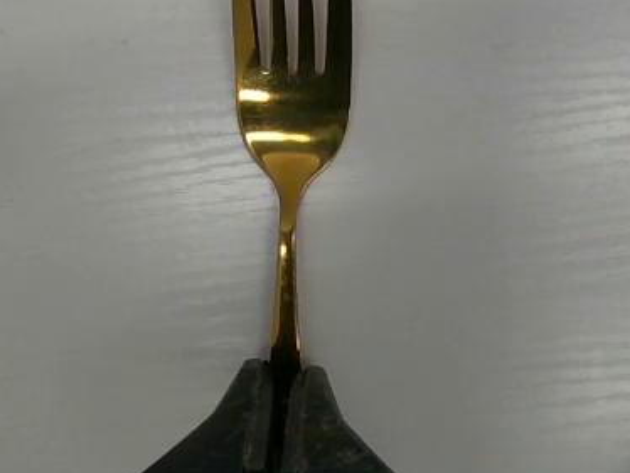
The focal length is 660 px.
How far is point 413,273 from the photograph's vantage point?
143 mm

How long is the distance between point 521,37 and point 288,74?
47 millimetres

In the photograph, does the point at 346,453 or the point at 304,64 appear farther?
the point at 304,64

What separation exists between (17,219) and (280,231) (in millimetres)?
61

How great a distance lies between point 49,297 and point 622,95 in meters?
0.131

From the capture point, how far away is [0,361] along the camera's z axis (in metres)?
0.155

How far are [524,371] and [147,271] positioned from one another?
3.43 inches

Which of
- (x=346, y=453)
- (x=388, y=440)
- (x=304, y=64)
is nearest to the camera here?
(x=346, y=453)

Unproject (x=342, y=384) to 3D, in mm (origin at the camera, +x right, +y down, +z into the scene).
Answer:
(6, 34, 148)

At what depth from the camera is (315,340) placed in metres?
0.147

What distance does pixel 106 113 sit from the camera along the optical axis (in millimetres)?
143

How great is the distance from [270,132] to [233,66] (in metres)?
0.018

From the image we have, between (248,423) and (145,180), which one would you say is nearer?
(248,423)

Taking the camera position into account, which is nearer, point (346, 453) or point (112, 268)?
point (346, 453)

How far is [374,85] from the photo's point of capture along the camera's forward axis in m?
0.138

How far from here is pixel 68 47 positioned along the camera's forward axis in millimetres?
142

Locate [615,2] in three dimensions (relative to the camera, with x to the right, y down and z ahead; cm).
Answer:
(5.8, -4.5, 13.1)

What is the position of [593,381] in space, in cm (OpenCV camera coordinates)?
(6.2, 3.2, 14.3)

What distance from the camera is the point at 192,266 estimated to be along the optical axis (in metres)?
0.147

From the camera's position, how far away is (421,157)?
0.139 meters

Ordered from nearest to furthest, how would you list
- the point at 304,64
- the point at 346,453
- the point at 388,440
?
the point at 346,453 < the point at 304,64 < the point at 388,440

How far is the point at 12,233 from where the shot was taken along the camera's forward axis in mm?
149
